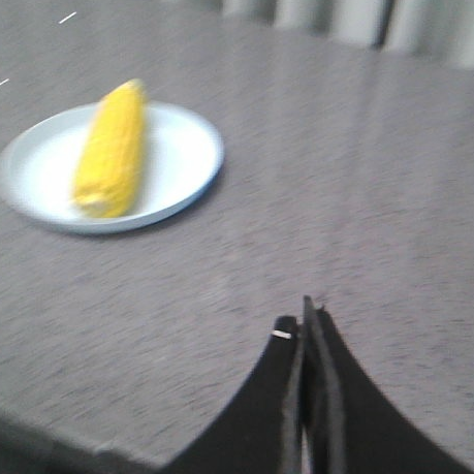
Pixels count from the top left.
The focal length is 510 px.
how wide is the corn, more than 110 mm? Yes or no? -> no
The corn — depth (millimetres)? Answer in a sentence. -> The z-distance from the camera to the corn is 404 mm.
